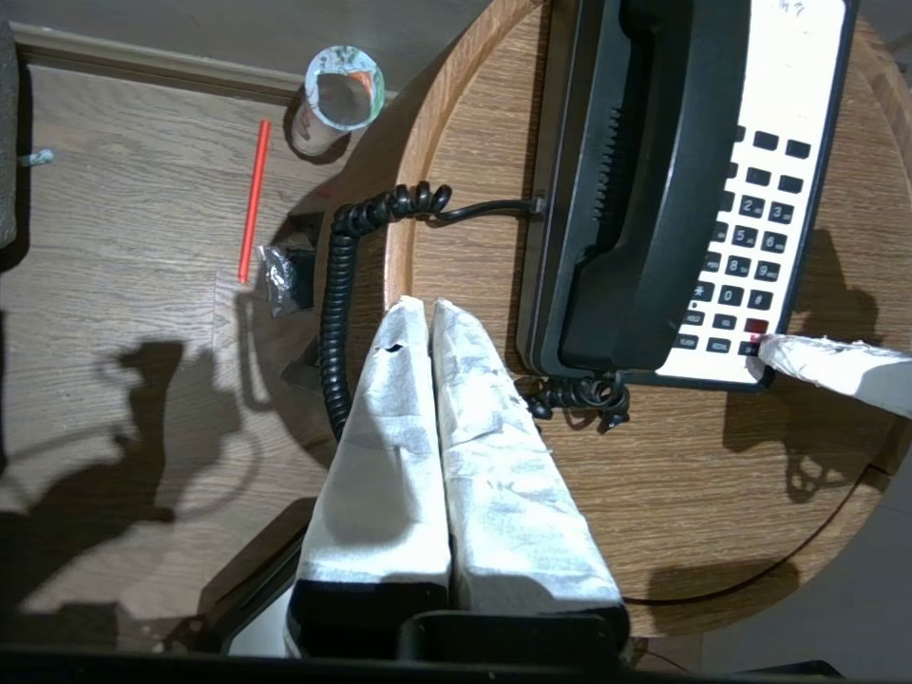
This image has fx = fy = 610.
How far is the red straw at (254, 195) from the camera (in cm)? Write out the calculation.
Real size ≈ 24.2 cm
Opposite edges: (241, 282), (266, 120)
Size in pixels = √((266 − 241)² + (282 − 120)²) = 164 px
Distance = focal length × real size / size in pixels = 610 × 24.2 / 164 = 90.0 cm
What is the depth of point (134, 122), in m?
0.834
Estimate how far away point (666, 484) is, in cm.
35.8
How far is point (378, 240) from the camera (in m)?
0.295
